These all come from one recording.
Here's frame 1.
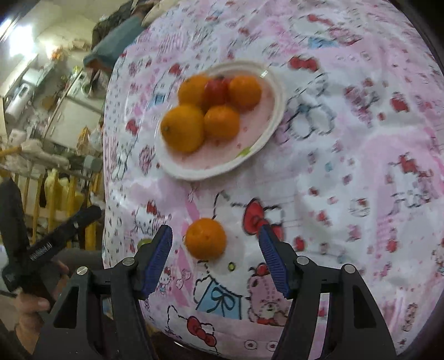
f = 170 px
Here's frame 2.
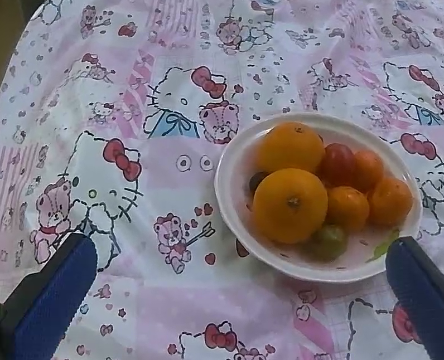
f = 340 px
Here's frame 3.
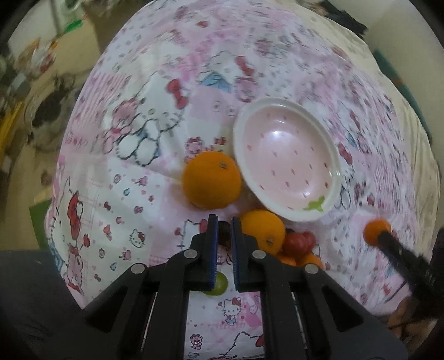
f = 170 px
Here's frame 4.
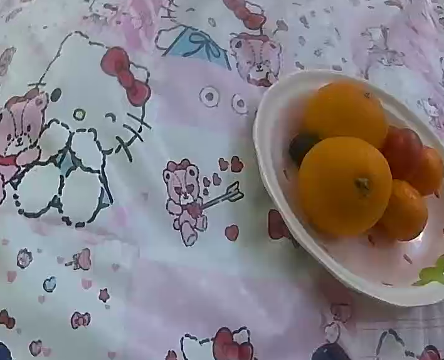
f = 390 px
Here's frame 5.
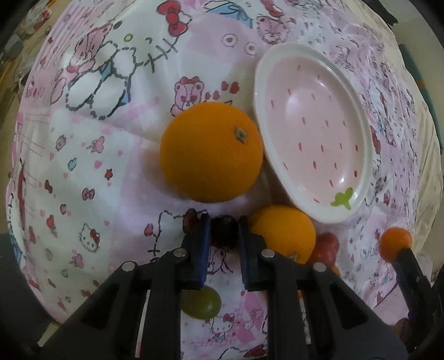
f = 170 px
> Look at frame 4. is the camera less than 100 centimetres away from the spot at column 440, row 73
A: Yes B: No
A: Yes
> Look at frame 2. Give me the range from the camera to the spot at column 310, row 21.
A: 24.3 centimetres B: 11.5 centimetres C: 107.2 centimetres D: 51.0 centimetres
D: 51.0 centimetres
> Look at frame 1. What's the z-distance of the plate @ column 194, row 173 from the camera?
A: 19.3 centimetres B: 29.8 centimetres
A: 19.3 centimetres
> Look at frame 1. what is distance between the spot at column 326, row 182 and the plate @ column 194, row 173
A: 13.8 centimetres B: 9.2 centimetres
A: 13.8 centimetres
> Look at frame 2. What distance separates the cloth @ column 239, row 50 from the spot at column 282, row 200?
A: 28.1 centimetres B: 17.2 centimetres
A: 28.1 centimetres
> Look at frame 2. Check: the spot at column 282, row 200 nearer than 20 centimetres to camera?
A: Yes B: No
B: No
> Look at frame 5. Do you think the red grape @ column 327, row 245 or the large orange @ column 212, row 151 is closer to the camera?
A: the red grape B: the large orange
B: the large orange
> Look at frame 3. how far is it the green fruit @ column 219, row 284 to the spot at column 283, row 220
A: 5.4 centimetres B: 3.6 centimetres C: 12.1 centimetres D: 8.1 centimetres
C: 12.1 centimetres
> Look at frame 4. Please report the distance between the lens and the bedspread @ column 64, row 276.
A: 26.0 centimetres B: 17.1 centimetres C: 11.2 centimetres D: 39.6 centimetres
B: 17.1 centimetres
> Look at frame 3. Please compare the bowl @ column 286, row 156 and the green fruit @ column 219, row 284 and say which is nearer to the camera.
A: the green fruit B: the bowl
A: the green fruit
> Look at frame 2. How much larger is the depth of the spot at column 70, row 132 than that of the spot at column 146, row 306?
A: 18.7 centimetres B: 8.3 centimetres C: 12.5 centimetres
B: 8.3 centimetres
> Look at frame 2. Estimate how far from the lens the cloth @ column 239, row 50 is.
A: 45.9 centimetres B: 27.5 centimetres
A: 45.9 centimetres
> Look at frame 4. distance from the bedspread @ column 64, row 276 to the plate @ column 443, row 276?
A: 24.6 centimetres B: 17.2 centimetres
A: 24.6 centimetres
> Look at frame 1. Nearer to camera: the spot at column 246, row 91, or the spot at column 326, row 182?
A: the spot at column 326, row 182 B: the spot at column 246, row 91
A: the spot at column 326, row 182
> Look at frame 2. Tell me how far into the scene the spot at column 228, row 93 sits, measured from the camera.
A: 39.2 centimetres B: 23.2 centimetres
A: 39.2 centimetres
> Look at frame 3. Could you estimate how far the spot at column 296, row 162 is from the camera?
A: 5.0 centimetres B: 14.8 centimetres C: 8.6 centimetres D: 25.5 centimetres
D: 25.5 centimetres
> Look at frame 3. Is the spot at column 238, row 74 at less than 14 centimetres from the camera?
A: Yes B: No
B: No
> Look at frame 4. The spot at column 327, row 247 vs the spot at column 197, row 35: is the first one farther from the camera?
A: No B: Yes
A: No
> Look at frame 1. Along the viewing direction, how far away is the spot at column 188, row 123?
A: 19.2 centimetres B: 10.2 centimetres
A: 19.2 centimetres
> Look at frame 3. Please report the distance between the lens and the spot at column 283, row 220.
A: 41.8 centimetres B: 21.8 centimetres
B: 21.8 centimetres
